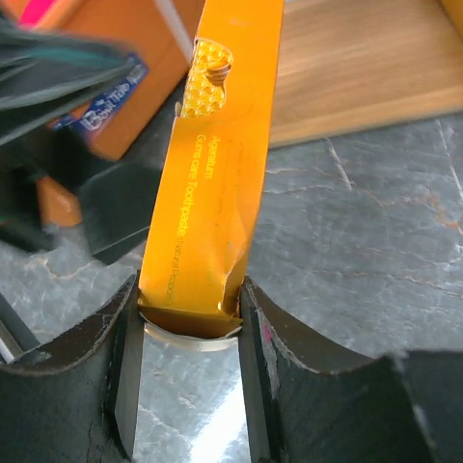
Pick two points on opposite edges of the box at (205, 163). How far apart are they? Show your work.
True size ≈ 3.8 cm
Edge pixels: (167, 157), (264, 173)
Size in the image = √((264 − 167)² + (173 − 157)²) = 98 px
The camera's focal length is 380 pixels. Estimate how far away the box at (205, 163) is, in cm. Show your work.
Distance from the camera = focal length × true size / size in the image = 380 × 3.8 / 98 = 14.7 cm
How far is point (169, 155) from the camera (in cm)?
14.9
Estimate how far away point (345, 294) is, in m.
0.29
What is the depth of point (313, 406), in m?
0.05
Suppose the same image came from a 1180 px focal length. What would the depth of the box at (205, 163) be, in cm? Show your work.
Distance from the camera = focal length × true size / size in the image = 1180 × 3.8 / 98 = 45.8 cm
